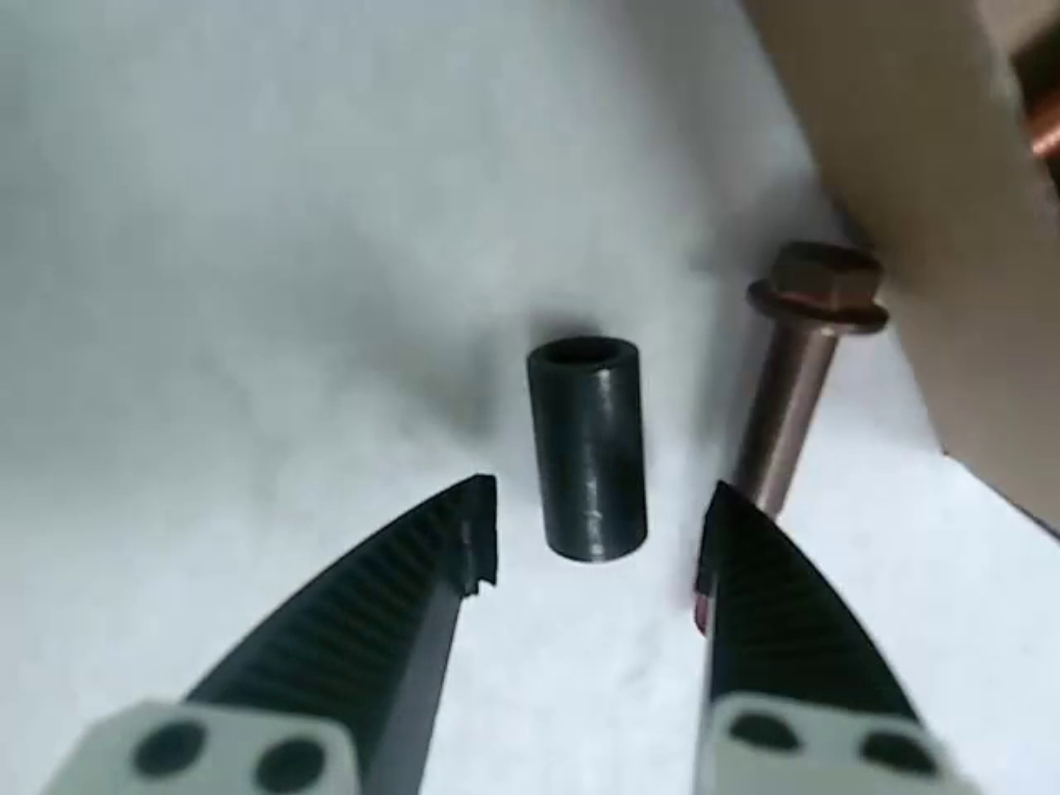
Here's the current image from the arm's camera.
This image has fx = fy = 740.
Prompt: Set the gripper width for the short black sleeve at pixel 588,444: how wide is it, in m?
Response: The physical width of the short black sleeve at pixel 588,444 comes out to 0.017 m.

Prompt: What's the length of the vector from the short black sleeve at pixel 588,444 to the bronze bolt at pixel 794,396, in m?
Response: A straight line from the short black sleeve at pixel 588,444 to the bronze bolt at pixel 794,396 would be 0.036 m long.

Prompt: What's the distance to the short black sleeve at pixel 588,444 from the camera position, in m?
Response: From the lens, the short black sleeve at pixel 588,444 is about 0.116 m away.

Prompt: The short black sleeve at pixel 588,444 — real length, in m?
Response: The actual length of the short black sleeve at pixel 588,444 is close to 0.038 m.

